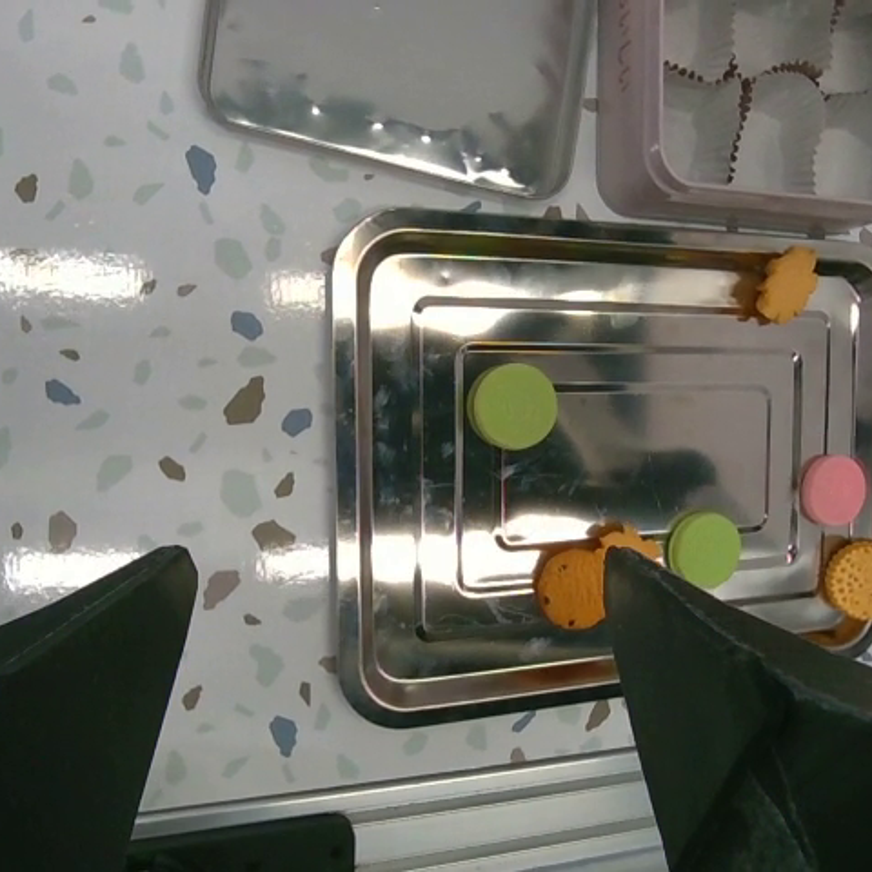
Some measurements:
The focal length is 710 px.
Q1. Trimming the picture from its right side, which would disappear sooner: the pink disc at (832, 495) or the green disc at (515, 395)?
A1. The pink disc

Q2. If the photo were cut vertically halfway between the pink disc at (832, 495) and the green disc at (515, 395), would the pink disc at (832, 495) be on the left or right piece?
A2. Right

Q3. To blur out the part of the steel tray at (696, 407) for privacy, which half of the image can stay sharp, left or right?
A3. Left

